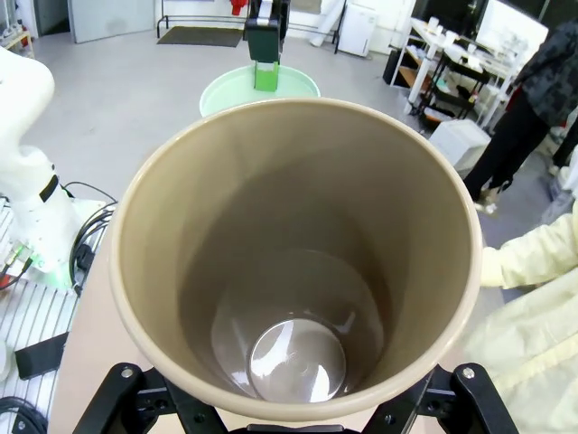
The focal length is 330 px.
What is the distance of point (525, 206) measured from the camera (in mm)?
2111

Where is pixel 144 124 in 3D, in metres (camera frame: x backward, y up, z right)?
(-2.038, 0.693, -1.019)

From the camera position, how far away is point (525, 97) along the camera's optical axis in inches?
57.61

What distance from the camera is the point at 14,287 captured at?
0.526 m

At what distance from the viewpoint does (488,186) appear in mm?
2018

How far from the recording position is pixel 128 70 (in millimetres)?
2508

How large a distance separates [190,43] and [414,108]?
7.689ft

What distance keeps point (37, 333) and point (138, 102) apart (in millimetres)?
2171

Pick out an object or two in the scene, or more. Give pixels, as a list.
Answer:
- tumbler (298,262)

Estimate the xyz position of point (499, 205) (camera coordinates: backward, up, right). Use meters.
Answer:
(-2.051, 0.138, 1.507)

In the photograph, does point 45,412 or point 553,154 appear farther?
point 553,154

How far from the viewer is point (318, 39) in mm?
3291

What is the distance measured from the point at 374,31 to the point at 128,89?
2735mm

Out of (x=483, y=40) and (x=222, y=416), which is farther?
(x=483, y=40)

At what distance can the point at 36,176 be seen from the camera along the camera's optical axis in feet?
1.458

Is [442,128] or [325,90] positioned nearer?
[442,128]

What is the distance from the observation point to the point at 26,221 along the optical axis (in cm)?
47.7

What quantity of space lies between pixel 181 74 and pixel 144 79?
32.8 centimetres
